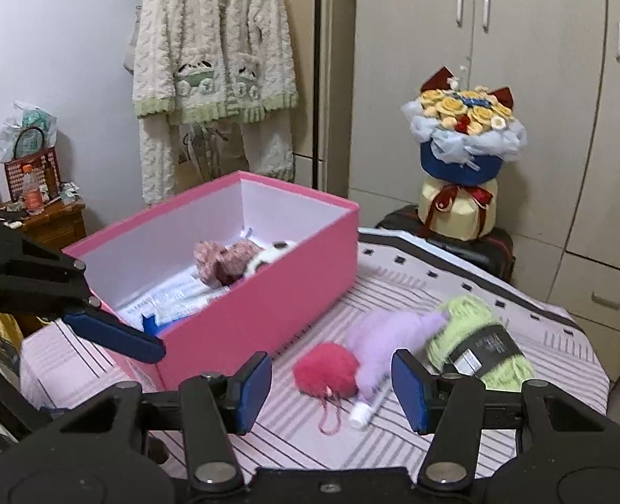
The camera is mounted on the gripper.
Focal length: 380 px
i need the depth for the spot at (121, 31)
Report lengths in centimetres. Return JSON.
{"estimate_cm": 133.4}
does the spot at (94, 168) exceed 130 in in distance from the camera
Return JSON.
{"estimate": false}
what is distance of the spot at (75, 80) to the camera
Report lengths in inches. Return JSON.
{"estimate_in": 50.4}
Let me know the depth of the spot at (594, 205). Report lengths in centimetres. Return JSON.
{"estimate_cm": 81.5}
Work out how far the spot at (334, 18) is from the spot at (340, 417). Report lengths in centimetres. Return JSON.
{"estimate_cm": 126.3}
